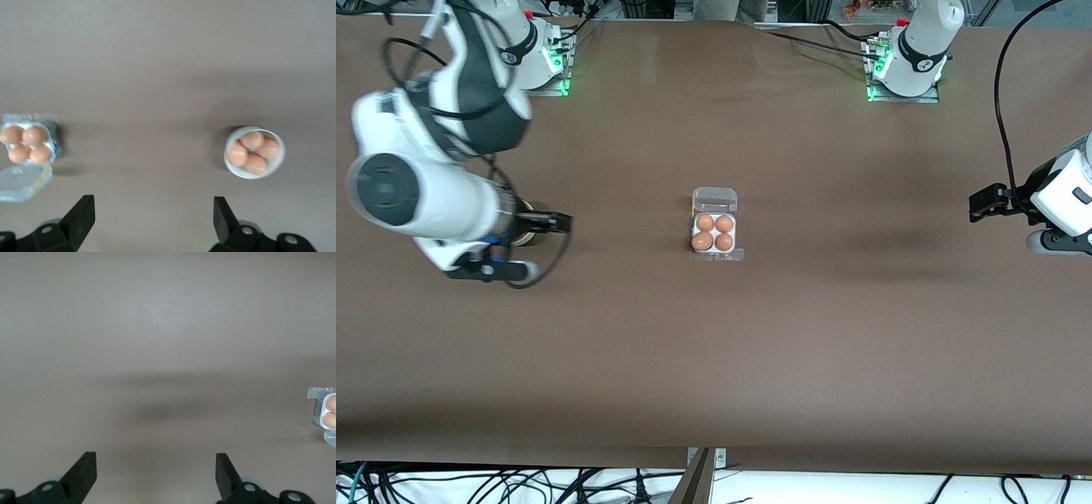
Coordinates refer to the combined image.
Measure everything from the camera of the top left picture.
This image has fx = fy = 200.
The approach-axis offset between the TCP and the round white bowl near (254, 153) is 28.1 cm.
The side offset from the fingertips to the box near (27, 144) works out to 28.8 cm to the left.
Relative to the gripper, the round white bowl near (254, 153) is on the right.
